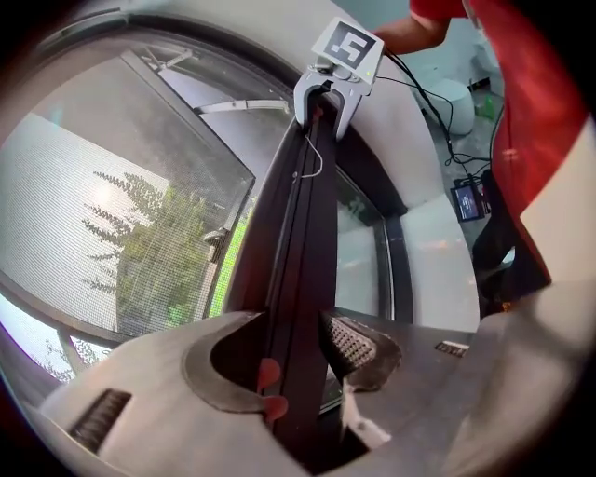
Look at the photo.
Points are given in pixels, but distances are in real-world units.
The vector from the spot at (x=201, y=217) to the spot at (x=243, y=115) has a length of 14.3 in.
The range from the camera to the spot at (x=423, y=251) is 21.3 in.
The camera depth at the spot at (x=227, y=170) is 18.9 in.
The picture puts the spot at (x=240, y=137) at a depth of 17.1 in.
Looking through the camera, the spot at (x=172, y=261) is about 12.2 in away.
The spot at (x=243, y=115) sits 14.0 in from the camera.
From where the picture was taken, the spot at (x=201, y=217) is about 15.4 in away.
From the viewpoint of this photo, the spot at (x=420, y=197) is 22.9 in away.
